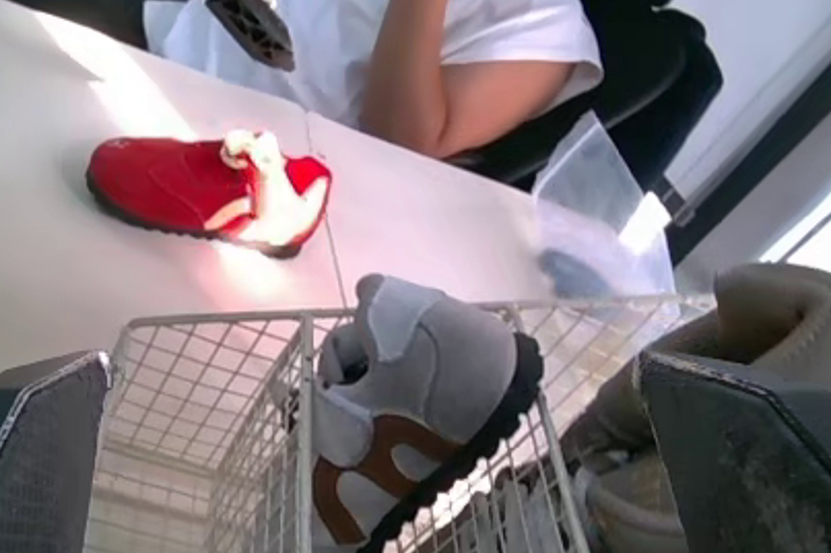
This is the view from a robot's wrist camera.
[request] Does the red shoe at x=236, y=192 measure less than 4.7 centimeters from side to side? Yes or no?
[reply] no
[request] length the red shoe at x=236, y=192 please
[reply] 15.3 centimeters
[request] For the white shirt at x=516, y=9 and the red shoe at x=236, y=192, which is farther from the camera?
[reply] the white shirt
